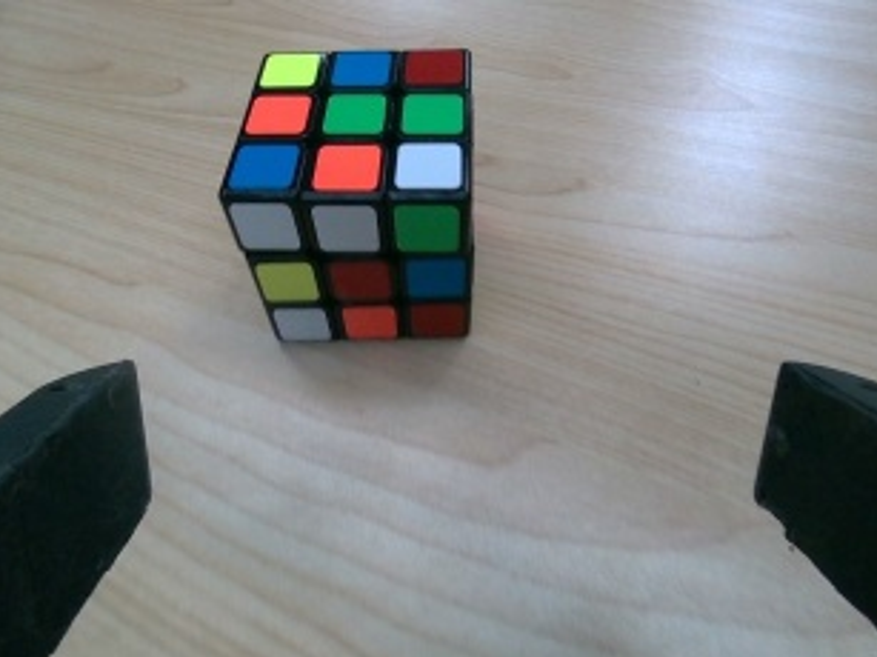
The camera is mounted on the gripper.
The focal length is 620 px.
**What's the scrambled plastic colour-tiled puzzle cube near (347, 181)'s width?
(A) 0.3 inches (B) 2.2 inches (C) 0.6 inches (D) 1.2 inches**
(B) 2.2 inches

